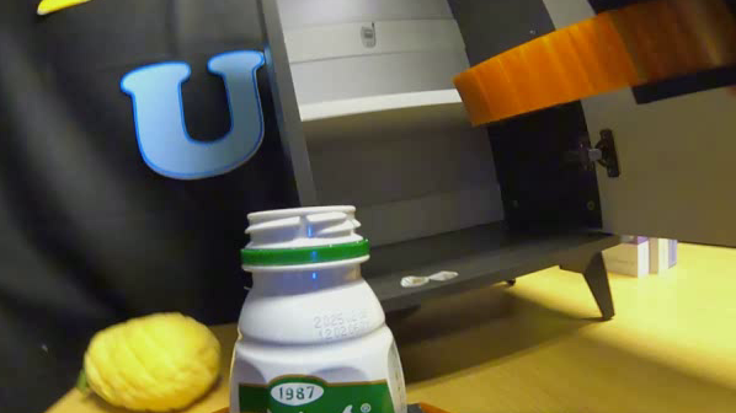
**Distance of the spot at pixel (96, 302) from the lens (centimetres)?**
Approximately 45.3 cm.

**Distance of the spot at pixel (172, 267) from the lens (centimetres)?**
Approximately 48.1 cm.

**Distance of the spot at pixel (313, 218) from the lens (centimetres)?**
Approximately 10.7 cm.

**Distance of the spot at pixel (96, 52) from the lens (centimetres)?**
Approximately 44.0 cm.

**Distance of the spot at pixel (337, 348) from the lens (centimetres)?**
Approximately 10.2 cm.

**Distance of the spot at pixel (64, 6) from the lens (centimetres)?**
Approximately 41.4 cm.

